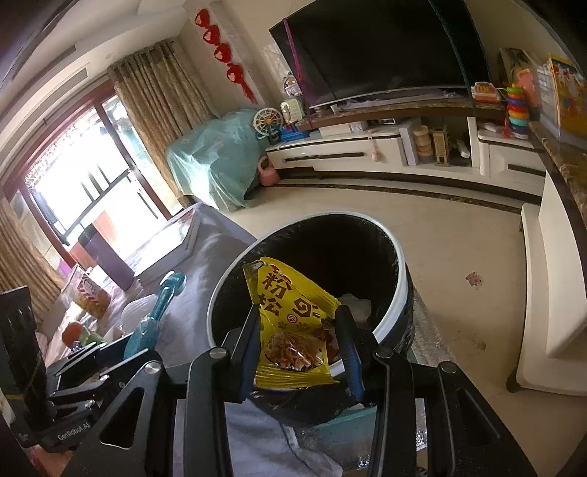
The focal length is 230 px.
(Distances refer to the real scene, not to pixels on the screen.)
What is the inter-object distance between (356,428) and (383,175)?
1153 mm

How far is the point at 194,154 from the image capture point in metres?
1.540

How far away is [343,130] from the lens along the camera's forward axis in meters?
1.103

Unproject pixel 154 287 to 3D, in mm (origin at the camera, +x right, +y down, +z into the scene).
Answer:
(-264, 65, 358)

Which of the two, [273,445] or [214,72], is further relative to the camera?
[214,72]

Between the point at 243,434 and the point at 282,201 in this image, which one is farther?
the point at 282,201

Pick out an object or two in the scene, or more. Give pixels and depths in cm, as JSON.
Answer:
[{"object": "yellow snack bag", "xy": [294, 319], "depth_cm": 12.6}]

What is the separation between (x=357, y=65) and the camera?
863mm

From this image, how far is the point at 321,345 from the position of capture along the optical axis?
0.119 m

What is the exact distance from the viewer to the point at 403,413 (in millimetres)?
48

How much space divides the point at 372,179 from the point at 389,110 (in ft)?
1.388

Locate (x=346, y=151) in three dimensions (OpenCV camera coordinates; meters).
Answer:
(0.270, -0.548, 1.143)

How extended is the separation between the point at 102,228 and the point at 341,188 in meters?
2.912

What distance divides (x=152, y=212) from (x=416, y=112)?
10.116 ft

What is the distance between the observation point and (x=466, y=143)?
807mm

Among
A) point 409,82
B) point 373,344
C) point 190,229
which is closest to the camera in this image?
point 373,344

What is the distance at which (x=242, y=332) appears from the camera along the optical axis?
0.094m

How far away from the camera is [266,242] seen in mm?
267
